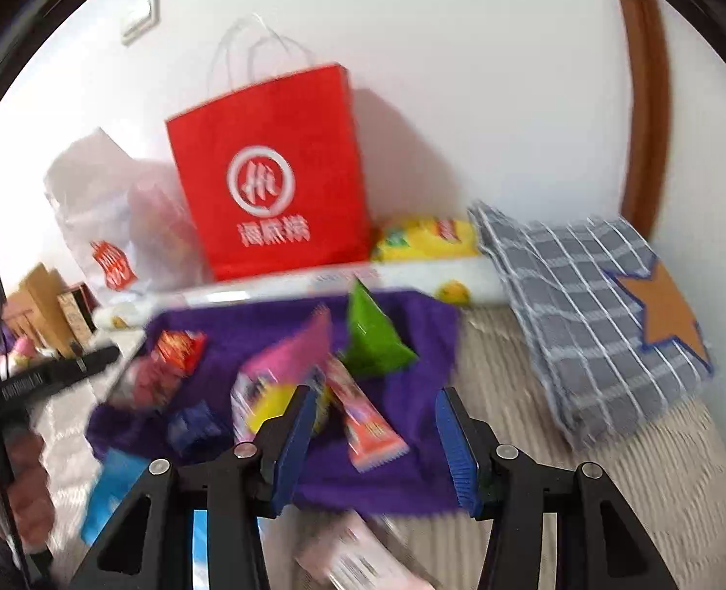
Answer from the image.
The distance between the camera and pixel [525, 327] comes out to 25.0 cm.
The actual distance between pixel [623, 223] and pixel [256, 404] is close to 50.2 cm.
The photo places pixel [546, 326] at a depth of 21.5 cm.
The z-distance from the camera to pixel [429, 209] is 43.6 cm.
